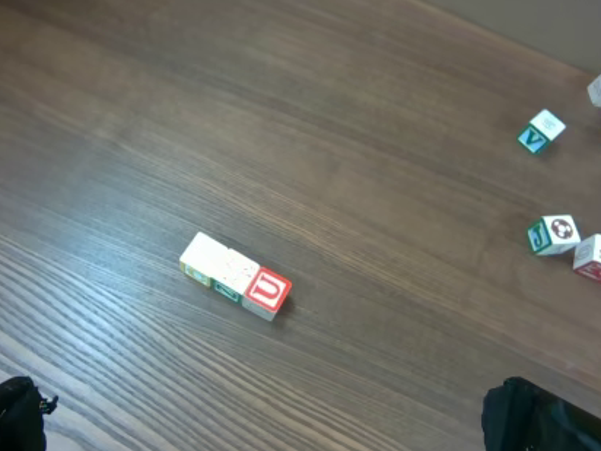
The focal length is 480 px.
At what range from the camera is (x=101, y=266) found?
39.9cm

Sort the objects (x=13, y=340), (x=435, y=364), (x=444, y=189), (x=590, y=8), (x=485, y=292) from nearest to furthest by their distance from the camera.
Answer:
1. (x=13, y=340)
2. (x=435, y=364)
3. (x=485, y=292)
4. (x=444, y=189)
5. (x=590, y=8)

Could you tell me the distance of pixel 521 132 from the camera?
542 millimetres

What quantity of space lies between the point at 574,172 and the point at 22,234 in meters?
0.56

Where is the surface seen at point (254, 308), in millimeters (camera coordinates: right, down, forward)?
(-39, 70, 393)

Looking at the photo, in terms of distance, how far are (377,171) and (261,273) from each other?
17.4 cm

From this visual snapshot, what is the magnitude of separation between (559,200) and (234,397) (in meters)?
0.39

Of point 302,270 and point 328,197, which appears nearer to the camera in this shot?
point 302,270

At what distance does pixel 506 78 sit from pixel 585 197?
0.17m

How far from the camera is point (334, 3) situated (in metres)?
0.58

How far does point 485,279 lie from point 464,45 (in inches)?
11.70

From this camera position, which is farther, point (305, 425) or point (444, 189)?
point (444, 189)

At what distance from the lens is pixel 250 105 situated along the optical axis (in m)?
0.50

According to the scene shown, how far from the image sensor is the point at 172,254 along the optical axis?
0.41 meters

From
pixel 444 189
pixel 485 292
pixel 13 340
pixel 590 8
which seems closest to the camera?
pixel 13 340

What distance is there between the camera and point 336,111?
510 mm

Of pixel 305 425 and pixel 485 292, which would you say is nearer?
pixel 305 425

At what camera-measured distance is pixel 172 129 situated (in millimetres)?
468

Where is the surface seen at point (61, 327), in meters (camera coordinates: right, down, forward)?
(-0.195, 0.083, 0.372)

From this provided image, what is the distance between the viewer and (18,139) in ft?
1.43

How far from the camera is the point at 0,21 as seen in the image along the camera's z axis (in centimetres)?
49.0

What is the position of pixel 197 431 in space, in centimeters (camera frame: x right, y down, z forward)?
(-8.0, 15.9, 35.9)

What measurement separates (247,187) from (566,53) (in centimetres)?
44.0
